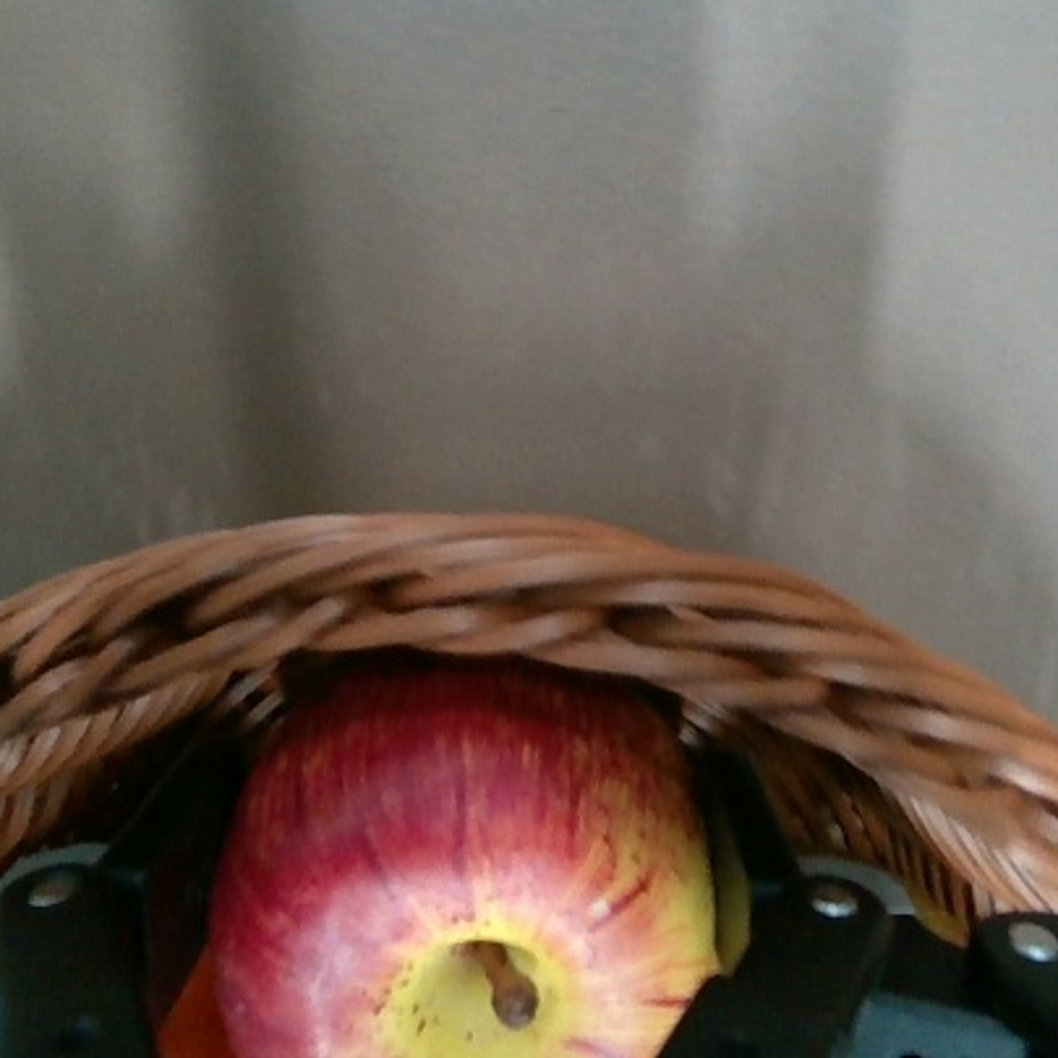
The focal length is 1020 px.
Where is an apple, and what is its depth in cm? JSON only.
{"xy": [466, 855], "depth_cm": 11.8}
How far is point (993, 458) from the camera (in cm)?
17.5
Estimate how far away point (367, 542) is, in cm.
11.5
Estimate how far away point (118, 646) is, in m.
0.12
